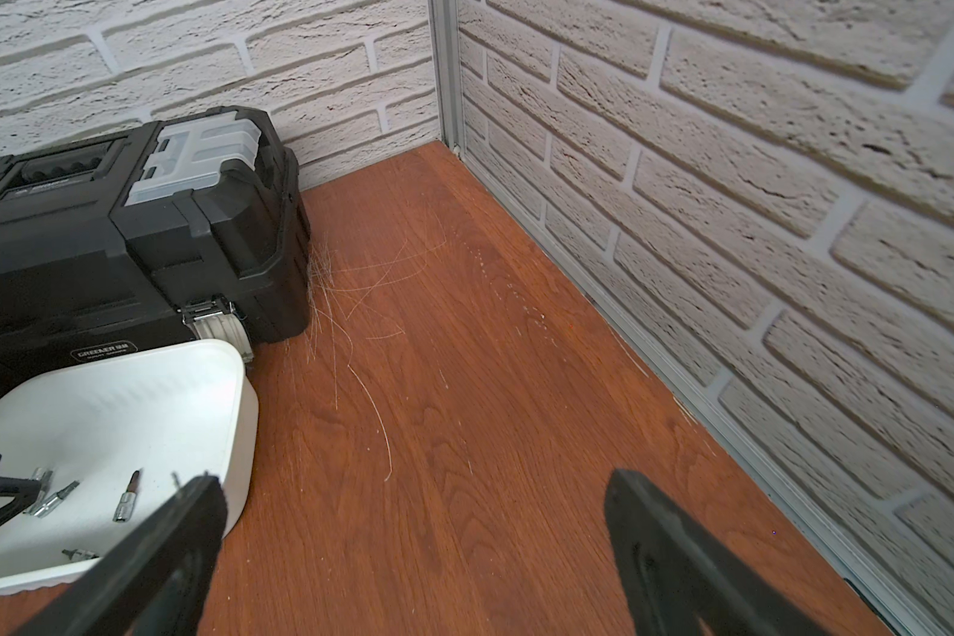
Distance from the fingertips to the white storage box located at x=157, y=410: 40.9 centimetres.
Looking down the gripper's axis, the fingertips are behind the black toolbox located at x=81, y=249 by 23.4 centimetres.
The lateral shift required before the jaws line up with the black toolbox located at x=81, y=249 is 27.4 centimetres left.
